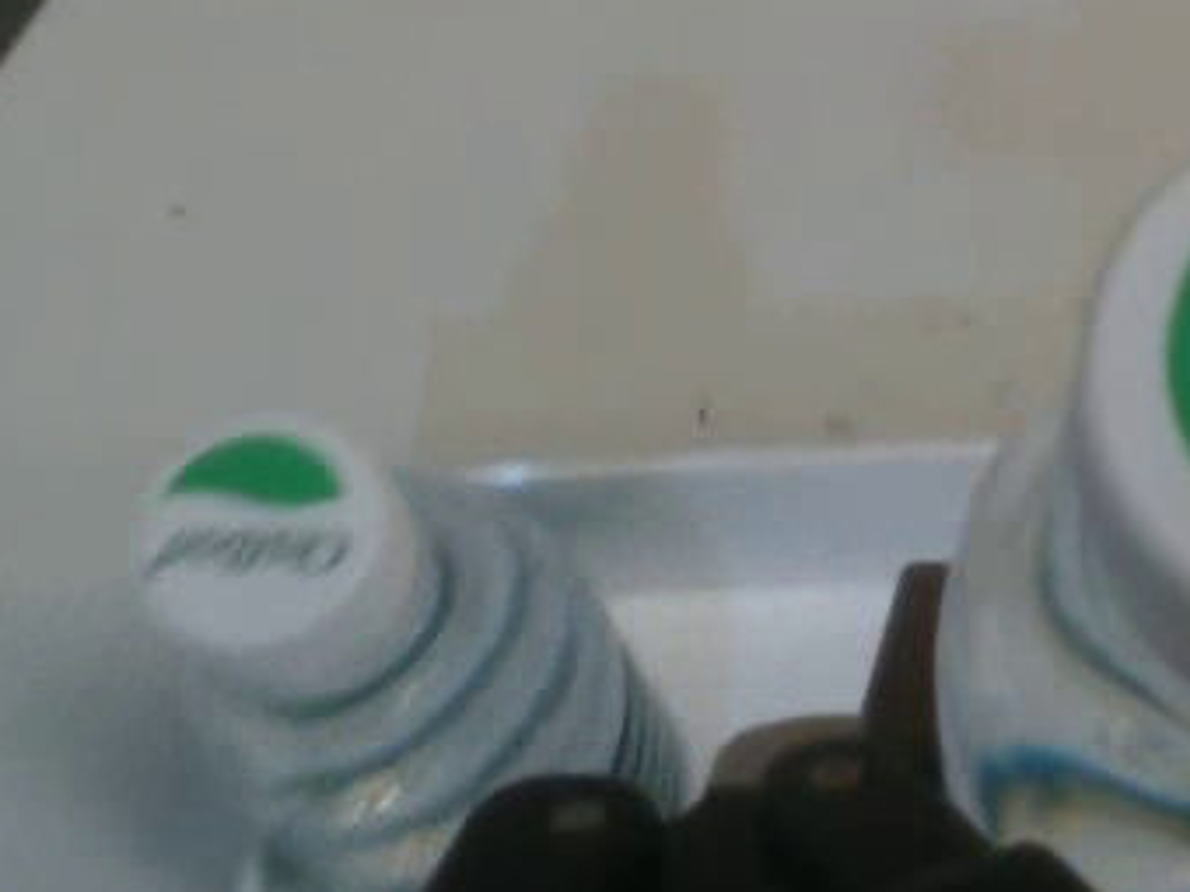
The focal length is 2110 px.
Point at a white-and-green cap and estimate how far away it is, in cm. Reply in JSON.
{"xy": [278, 543], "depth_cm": 26.4}
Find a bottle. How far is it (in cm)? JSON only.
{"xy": [393, 645], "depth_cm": 28.3}
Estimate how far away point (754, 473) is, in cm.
39.3
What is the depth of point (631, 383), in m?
0.48
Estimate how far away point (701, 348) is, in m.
0.48
